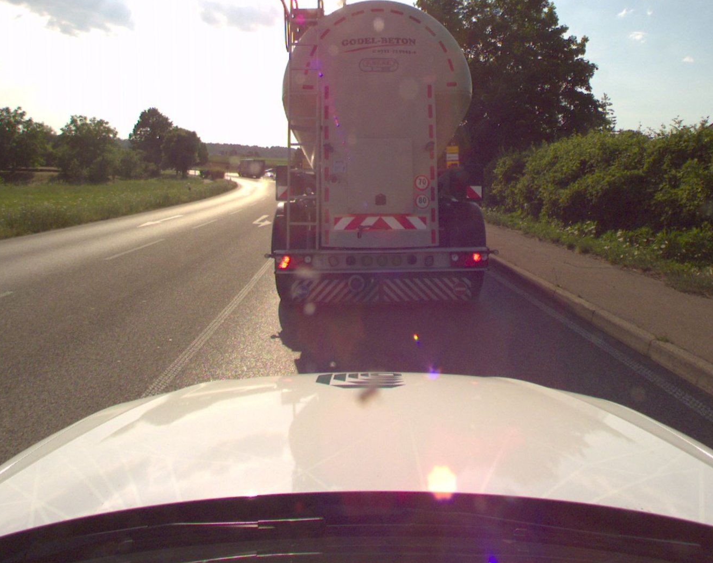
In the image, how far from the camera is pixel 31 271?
8.58 metres

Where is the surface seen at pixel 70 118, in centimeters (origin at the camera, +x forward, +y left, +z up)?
(7145, 4125, 2284)

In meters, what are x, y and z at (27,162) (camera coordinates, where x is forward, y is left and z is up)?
(67.50, 44.09, 15.56)

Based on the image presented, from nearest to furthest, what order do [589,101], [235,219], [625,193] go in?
[625,193] → [235,219] → [589,101]

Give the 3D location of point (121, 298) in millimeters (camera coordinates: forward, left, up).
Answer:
(6846, 3028, -184)

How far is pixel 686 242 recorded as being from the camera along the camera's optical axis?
315 inches

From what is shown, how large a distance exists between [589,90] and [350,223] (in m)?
22.6

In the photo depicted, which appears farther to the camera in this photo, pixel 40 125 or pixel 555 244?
pixel 40 125

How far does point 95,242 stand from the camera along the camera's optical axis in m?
12.5

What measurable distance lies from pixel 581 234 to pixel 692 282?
486 cm

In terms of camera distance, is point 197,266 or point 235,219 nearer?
point 197,266

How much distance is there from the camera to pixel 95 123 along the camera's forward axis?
7178 cm

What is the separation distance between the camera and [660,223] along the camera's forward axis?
924 centimetres

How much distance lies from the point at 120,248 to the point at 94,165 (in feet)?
202

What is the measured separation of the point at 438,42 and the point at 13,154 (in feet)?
255

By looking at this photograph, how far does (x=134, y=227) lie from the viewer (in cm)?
1627

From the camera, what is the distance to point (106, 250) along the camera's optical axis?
11071mm

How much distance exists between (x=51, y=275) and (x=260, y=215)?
12545mm

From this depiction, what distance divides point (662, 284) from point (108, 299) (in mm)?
7061

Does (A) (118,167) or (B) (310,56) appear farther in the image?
(A) (118,167)

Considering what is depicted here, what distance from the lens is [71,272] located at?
28.1 feet

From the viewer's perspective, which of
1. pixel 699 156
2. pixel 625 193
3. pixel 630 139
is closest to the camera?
pixel 699 156

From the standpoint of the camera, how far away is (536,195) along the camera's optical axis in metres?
14.8
